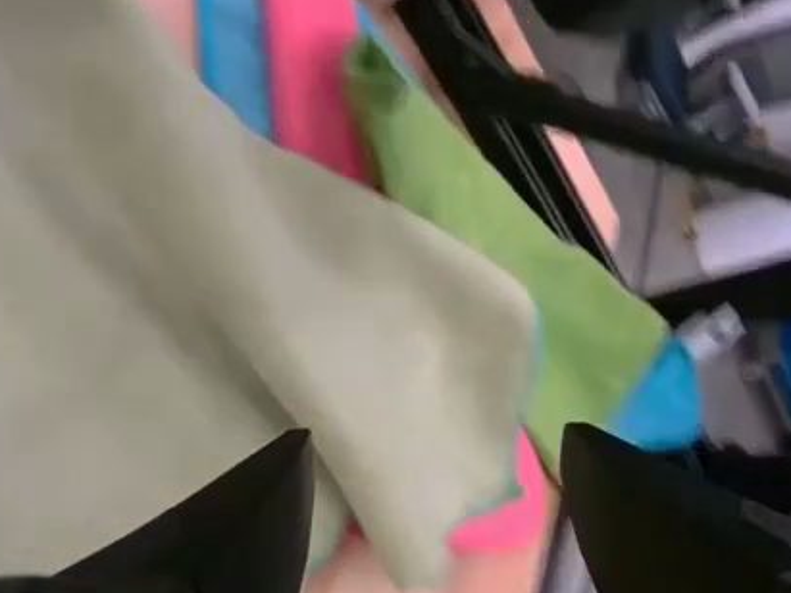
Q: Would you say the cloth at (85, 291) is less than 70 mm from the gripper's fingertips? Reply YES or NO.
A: NO
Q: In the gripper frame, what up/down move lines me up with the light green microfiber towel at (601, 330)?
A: It's 50 mm down in the gripper's frame.
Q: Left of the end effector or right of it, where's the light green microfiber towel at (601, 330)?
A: I'm going with right.
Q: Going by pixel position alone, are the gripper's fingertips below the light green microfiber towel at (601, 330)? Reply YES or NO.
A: YES.
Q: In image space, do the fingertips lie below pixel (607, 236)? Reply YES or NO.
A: YES.
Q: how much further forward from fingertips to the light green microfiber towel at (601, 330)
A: Roughly 219 mm ahead of the tips.
